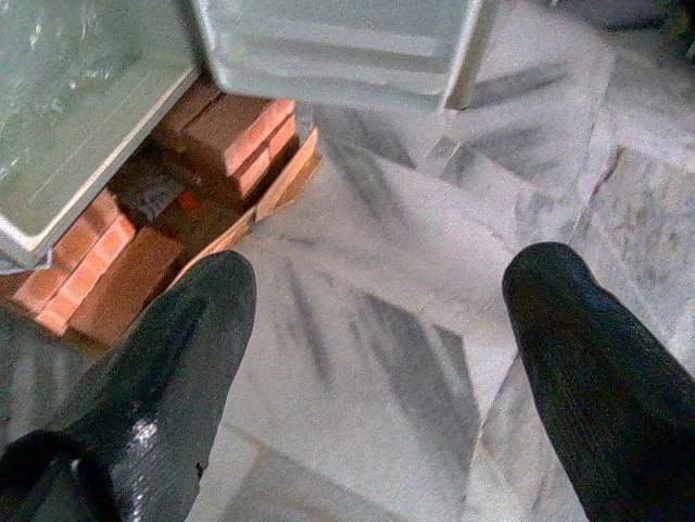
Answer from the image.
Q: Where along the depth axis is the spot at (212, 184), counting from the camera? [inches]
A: 33.2 inches
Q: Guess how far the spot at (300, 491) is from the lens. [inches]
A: 26.6 inches
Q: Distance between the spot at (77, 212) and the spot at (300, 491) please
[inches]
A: 20.8 inches
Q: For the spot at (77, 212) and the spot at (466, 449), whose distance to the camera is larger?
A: the spot at (466, 449)
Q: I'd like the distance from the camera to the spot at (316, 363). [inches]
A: 30.3 inches
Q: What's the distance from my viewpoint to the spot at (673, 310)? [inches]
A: 33.4 inches
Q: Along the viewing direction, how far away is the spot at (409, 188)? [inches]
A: 37.4 inches
